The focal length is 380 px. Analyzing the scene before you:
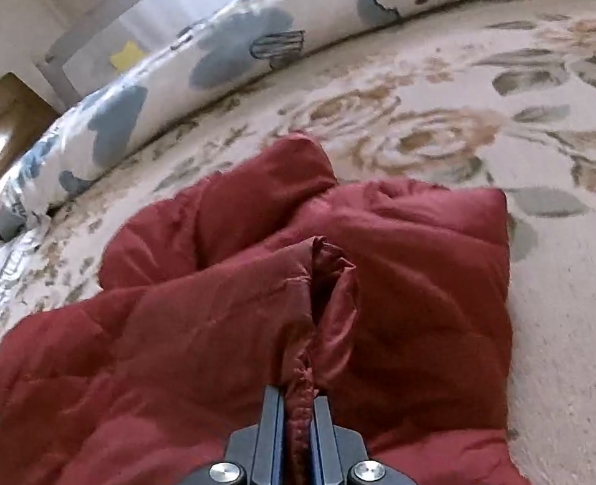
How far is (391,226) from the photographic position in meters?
0.174

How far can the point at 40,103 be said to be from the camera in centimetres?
142.9

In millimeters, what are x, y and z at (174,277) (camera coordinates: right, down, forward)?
(-104, 28, 311)

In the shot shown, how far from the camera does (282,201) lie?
0.290 meters

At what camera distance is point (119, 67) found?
4.617ft

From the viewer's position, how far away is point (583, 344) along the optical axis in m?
0.154

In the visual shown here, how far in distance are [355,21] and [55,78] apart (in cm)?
151.8

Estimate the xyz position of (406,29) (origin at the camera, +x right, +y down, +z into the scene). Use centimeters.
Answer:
(18.0, -36.2, 55.7)

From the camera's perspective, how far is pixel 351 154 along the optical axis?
1.226 feet

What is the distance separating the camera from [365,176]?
33.8 centimetres

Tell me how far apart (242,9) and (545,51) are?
57.8 cm

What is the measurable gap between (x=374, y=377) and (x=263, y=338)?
0.155 feet

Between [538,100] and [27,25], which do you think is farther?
[27,25]

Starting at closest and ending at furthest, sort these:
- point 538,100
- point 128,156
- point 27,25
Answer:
point 538,100, point 128,156, point 27,25

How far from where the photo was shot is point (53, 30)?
161.7 cm

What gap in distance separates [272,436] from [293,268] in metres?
0.075

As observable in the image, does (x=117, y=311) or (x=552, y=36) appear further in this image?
(x=552, y=36)

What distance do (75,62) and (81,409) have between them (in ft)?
5.710

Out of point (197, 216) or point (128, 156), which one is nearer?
point (197, 216)

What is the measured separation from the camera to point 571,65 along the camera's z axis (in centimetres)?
30.8

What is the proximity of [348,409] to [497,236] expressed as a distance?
0.379 feet

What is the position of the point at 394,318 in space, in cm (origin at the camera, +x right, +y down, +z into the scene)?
(4.0, 3.1, 15.4)

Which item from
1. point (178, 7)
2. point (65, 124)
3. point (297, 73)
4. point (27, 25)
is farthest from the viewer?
point (27, 25)
